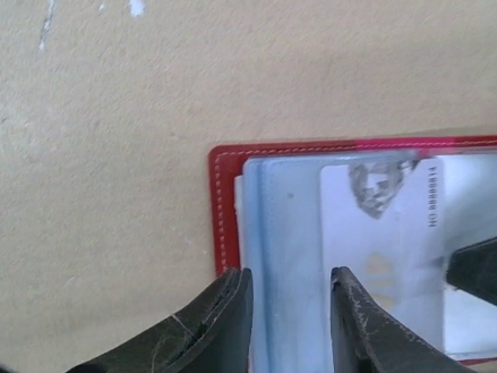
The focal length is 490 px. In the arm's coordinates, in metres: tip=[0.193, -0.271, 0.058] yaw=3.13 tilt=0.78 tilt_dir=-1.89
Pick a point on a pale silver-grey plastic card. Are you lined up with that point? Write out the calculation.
Pale silver-grey plastic card: pixel (383, 248)
Going straight down, the gripper lands at: (262, 251)
Offset right in the picture ≈ 0.051 m
Offset up in the picture ≈ -0.001 m
Picture right, in the arm's axes = (cos(yaw), sin(yaw)) = (cos(3.13), sin(3.13)) = (-1.000, 0.012)
Picture up, in the arm's axes = (-sin(yaw), cos(yaw)) = (-0.012, -1.000)
Move = offset right × picture right + offset up × picture up = 0.051 × (-1.000, 0.012) + (-0.001) × (-0.012, -1.000) = (-0.051, 0.002) m
Target = tip + move = (0.193, -0.271) + (-0.051, 0.002) = (0.142, -0.269) m
Distance to move = √((-0.051)² + 0.002²) = 0.051 m
Lined up (within 0.02 m)? 0.051 ≥ 0.02, so no
